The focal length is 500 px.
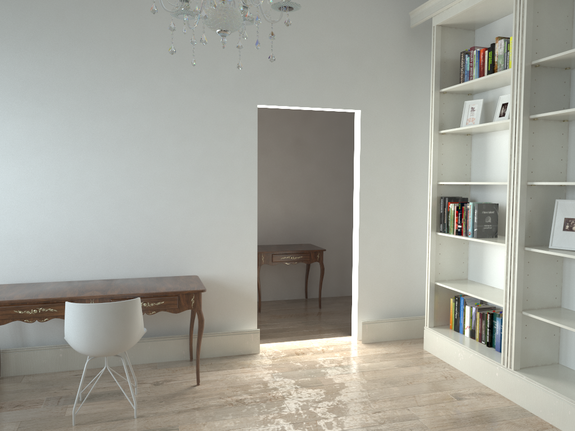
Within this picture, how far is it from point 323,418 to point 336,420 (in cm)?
8

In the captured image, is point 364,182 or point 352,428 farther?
point 364,182

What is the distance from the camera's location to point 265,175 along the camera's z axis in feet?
18.7

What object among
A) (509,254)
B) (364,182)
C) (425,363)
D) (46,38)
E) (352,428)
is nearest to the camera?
(352,428)

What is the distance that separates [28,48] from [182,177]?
4.53 feet

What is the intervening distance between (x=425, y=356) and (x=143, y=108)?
2.92m

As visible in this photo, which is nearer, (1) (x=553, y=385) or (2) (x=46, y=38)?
(1) (x=553, y=385)

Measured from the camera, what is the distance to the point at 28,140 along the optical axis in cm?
354

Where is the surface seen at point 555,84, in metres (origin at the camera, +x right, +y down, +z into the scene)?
(1.69, -0.83, 3.14)

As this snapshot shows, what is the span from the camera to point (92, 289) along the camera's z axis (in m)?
3.30

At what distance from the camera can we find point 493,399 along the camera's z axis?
10.5 ft

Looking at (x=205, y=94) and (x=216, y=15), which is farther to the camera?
(x=205, y=94)

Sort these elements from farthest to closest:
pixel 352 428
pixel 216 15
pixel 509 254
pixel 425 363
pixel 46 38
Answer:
pixel 425 363 → pixel 46 38 → pixel 509 254 → pixel 352 428 → pixel 216 15

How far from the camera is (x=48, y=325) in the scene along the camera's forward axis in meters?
3.66

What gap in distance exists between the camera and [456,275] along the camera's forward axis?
416cm

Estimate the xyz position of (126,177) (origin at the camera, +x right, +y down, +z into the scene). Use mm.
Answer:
(-1213, -289, 3743)

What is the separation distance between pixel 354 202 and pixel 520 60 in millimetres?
1782

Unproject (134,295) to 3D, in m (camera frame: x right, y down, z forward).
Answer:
(-0.98, 0.51, 3.20)

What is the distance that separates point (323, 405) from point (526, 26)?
263 centimetres

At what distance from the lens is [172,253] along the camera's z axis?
388 centimetres

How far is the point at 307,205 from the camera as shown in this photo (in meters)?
5.88

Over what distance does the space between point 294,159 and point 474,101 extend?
2390 mm

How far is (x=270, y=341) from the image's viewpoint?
4.33m
